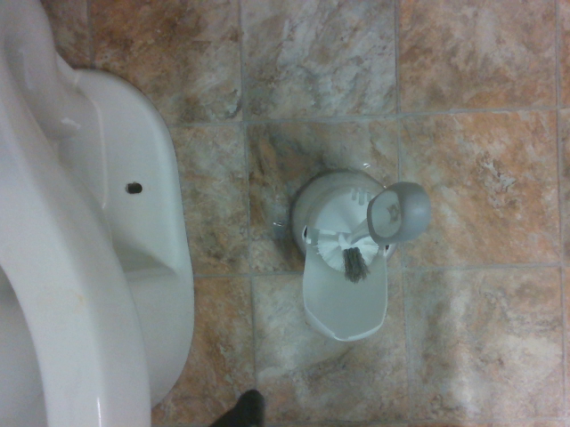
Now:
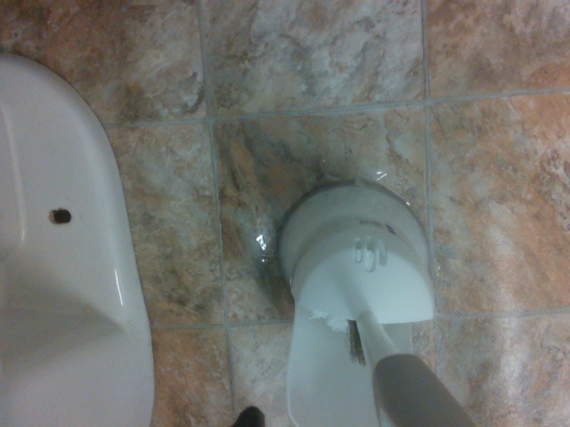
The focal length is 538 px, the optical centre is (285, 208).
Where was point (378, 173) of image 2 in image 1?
[364, 165]
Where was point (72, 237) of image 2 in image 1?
[141, 204]
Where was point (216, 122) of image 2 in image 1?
[249, 125]
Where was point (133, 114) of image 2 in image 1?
[190, 117]
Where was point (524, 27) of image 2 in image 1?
[465, 66]
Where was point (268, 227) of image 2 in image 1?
[284, 201]
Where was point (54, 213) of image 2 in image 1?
[129, 185]
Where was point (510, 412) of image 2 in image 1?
[458, 342]
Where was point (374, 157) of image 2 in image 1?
[361, 153]
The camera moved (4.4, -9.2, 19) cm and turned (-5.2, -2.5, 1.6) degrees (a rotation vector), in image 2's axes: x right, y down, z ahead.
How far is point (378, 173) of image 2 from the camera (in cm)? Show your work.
In image 1: (364, 165)
Lens distortion: small
With the camera's turn undone = (364, 165) rotated by (5.2, 2.5, -1.6) degrees = (387, 112)
Parallax in y = 112 - 173 = -61 px
Pixels from centre = 112 - 208 = -96 px
Depth = (focal length * move down - pixels from centre * move ahead) / parallax = (538 * (-9.2) - (-96) * 19) / (-61) = (-4949.6 - (-1824)) / (-61) = -3125.6 / (-61) = 51.2 cm
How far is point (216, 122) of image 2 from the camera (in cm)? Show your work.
In image 1: (249, 125)
Lens distortion: small
With the camera's turn undone = (249, 125) rotated by (5.2, 2.5, -1.6) degrees = (269, 75)
Parallax in x = 269 - 216 = 53 px
Pixels from centre = 269 - 285 = -16 px
Depth = (focal length * move right - pixels from centre * move ahead) / parallax = (538 * 4.4 - (-16) * 19) / 53 = (2367.2 - (-304)) / 53 = 2671.2 / 53 = 50.4 cm
